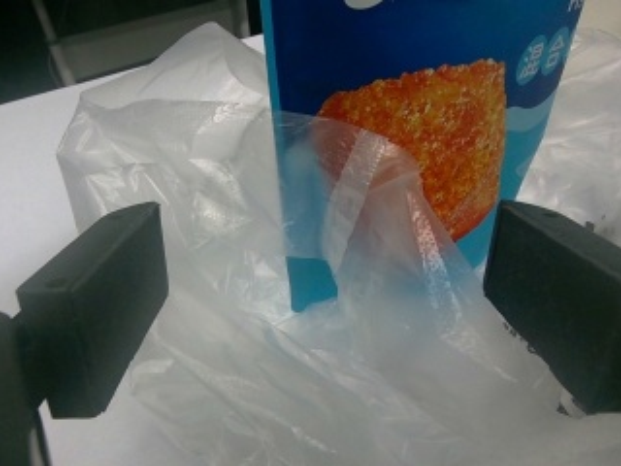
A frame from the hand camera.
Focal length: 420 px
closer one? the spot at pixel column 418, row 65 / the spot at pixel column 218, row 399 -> The spot at pixel column 418, row 65.
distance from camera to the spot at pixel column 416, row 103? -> 5.5 in.
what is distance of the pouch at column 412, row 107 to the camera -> 5.5 in.
